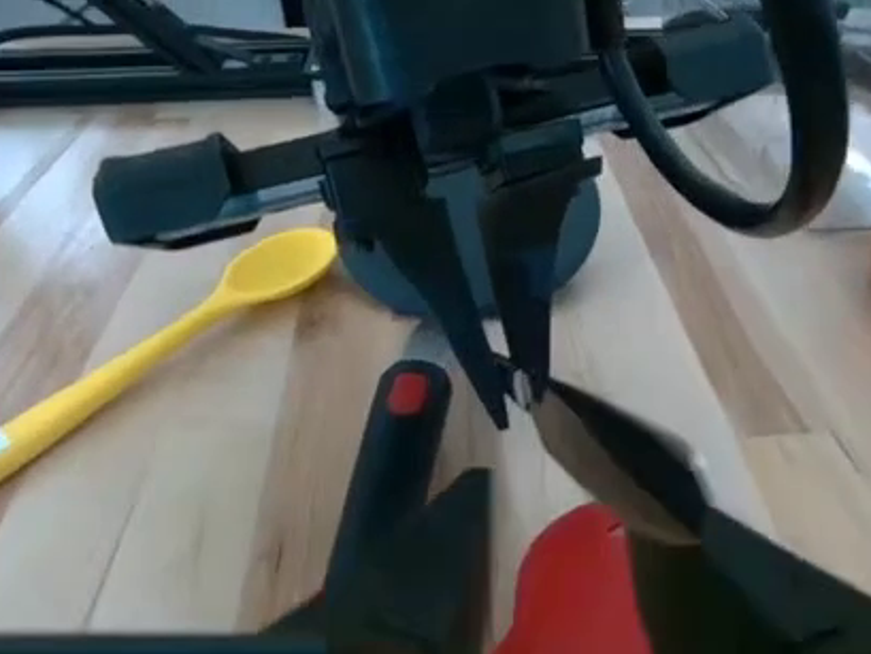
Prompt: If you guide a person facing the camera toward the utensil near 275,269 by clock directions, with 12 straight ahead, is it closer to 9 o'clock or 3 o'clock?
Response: 3 o'clock.

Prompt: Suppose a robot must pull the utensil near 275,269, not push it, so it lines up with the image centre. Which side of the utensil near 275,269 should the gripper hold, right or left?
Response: Right.

